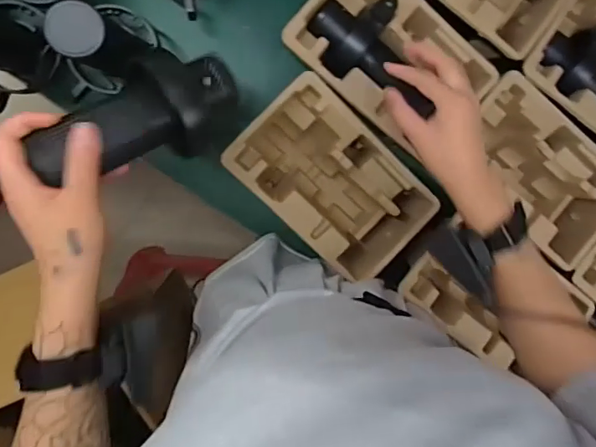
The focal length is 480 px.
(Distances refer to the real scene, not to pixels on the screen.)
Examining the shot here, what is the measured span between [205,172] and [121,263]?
0.839m

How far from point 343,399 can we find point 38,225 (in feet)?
0.832

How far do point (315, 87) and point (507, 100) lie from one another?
24.4cm

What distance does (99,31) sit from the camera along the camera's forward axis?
17.61 inches

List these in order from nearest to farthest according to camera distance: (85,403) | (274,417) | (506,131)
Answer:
(274,417) → (85,403) → (506,131)

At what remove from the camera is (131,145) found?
1.307 ft

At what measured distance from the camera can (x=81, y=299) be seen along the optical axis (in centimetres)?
38.5

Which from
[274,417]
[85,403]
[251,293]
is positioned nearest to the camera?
[274,417]

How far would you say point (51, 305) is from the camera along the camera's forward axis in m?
0.375

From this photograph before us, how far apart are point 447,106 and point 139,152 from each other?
0.269 meters

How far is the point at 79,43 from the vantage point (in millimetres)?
448

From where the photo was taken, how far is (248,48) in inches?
25.16

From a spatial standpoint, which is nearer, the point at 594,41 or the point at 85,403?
the point at 85,403

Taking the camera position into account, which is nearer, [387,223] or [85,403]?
[85,403]

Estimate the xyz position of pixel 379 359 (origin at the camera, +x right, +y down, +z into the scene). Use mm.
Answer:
(52, 82, 301)

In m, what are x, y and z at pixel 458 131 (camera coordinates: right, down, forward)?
(0.147, -0.085, 0.415)

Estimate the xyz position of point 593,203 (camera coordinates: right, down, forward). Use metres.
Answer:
(0.388, -0.027, 0.590)

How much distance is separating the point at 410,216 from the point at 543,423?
34.1 cm

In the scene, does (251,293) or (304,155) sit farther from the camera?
(304,155)

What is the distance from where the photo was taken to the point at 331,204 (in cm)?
65.2

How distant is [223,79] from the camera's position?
43.0cm

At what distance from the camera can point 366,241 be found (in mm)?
639

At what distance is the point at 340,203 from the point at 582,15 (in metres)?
0.394
